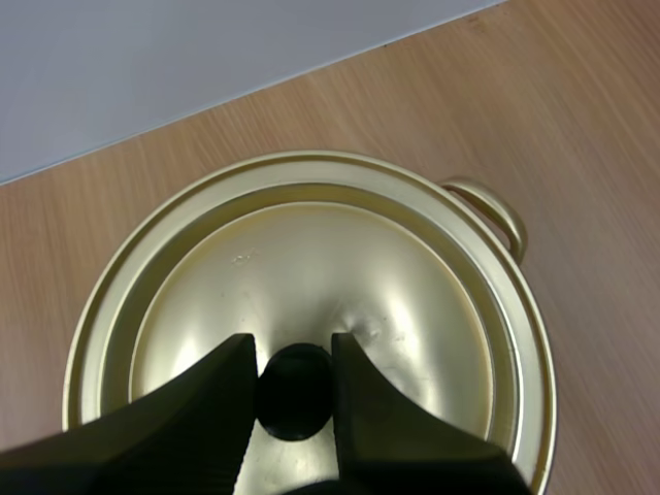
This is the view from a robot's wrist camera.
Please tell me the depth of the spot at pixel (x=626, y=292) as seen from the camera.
Around 240 mm.

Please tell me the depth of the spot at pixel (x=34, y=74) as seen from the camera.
Around 276 mm.

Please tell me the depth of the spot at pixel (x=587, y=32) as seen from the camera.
Around 288 mm.

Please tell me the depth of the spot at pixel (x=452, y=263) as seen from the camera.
Around 149 mm.

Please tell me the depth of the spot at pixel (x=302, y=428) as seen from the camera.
Around 120 mm.

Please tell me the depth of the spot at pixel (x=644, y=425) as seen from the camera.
Around 220 mm.

